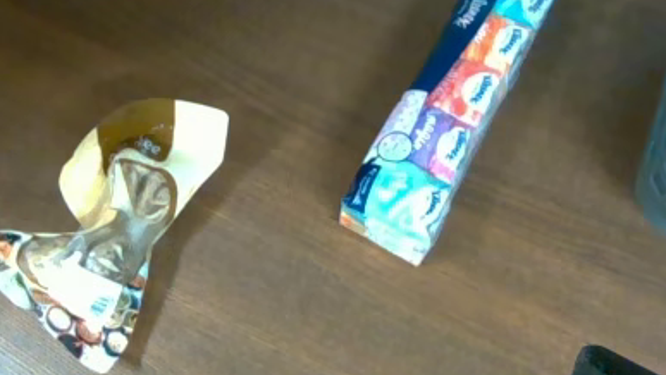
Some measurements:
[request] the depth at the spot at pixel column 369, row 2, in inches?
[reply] Roughly 21.6 inches.
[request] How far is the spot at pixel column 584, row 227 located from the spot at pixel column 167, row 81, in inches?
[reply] roughly 15.0 inches
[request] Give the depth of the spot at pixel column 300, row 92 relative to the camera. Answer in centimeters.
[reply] It's about 50.9 centimeters away.
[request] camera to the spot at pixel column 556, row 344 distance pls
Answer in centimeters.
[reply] I'd say 43.2 centimeters.
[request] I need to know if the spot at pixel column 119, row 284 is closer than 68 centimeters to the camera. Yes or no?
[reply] Yes
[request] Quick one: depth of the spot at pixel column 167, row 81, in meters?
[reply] Its depth is about 0.510 meters.
